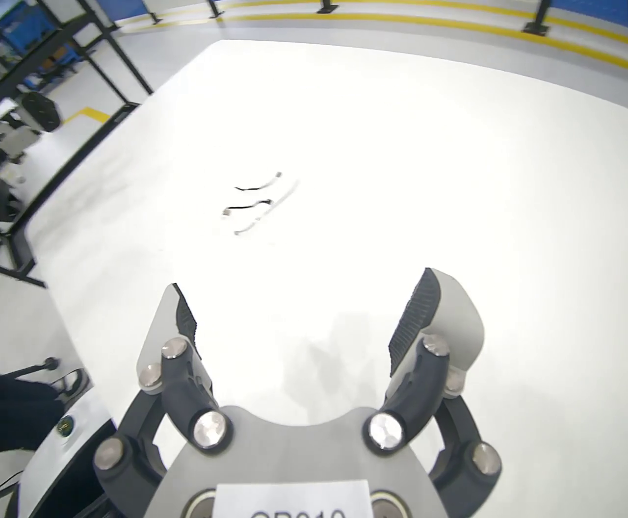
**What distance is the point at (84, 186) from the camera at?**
The point at (84, 186) sits about 41.0 cm away.

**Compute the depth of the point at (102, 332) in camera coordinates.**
26.7 cm.

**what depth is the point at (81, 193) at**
The depth is 40.2 cm.

